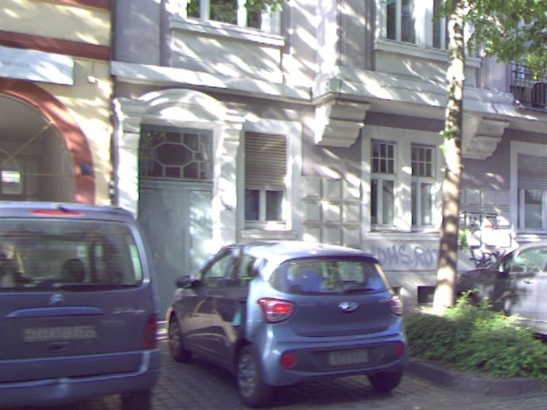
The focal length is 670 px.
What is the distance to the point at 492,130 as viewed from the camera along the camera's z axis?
14.8 metres

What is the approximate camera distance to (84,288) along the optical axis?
17.7ft

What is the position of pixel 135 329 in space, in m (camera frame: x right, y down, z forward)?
(-1.04, 0.91, 5.25)

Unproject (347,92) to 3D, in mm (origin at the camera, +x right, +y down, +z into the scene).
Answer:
(1445, -2085, 13023)

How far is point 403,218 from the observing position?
14392mm

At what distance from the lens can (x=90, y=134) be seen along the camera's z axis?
38.8ft

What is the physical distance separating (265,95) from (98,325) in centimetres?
841

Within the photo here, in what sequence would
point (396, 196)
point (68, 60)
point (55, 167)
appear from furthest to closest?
point (55, 167) → point (396, 196) → point (68, 60)

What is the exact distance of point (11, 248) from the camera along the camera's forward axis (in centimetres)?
523

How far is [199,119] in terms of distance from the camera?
41.9 ft

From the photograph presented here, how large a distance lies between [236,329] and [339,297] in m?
1.02

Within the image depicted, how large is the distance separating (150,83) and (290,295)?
7.01 metres

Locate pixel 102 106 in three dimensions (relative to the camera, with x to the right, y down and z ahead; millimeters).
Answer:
(-2866, -1605, 11902)

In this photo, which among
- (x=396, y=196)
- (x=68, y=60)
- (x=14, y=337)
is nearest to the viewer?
(x=14, y=337)

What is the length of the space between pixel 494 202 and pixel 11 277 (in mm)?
12579

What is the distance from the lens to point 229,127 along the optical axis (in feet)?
41.2

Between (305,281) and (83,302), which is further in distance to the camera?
(305,281)

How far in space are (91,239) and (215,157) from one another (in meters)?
7.18

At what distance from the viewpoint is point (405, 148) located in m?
14.5

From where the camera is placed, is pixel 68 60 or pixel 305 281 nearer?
pixel 305 281

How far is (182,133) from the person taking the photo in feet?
47.7

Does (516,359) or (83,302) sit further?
(516,359)

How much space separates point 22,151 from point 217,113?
8689 millimetres
